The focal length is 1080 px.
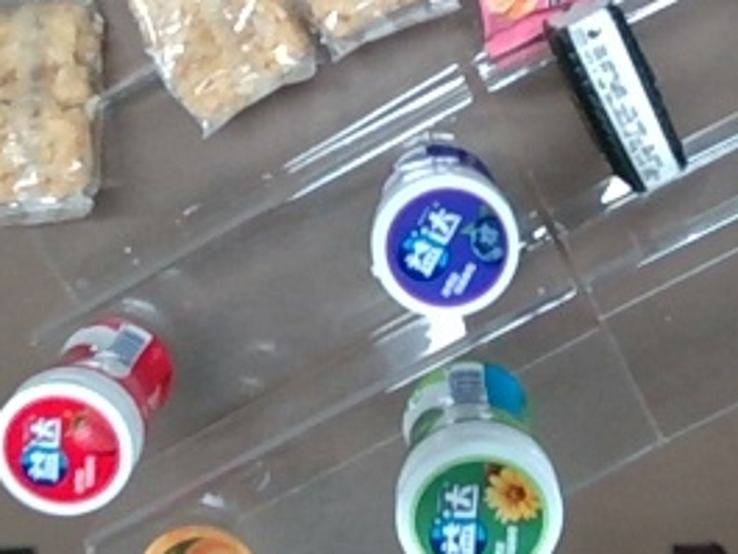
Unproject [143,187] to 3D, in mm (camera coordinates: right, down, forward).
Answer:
(-117, -48, 568)

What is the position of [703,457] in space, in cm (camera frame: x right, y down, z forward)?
(18.6, 10.0, 59.4)

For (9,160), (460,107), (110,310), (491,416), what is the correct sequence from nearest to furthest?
(491,416) < (9,160) < (460,107) < (110,310)

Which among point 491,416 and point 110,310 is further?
point 110,310

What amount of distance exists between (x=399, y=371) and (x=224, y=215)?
0.126 meters

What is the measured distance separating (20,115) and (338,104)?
0.154 metres

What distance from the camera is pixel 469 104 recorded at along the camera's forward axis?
54.7 cm

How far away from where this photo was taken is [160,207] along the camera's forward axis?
57.0cm

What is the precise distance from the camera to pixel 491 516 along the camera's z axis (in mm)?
355

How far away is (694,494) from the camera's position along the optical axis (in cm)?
60.0

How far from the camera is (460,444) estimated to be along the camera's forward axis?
352 mm

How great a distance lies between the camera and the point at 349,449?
1.962ft

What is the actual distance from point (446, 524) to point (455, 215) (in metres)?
0.109

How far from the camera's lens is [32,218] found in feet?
1.703

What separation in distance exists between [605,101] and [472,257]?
0.265 ft

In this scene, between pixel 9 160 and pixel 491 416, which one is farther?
pixel 9 160

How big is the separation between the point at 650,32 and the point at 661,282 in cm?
13.3

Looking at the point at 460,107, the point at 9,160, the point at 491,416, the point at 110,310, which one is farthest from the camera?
the point at 110,310

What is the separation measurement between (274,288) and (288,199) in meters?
0.049

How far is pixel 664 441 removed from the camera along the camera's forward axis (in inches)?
23.10

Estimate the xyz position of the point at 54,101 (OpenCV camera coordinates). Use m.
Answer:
(-0.149, -0.084, 0.514)

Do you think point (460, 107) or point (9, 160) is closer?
point (9, 160)

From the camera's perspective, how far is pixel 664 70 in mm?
537
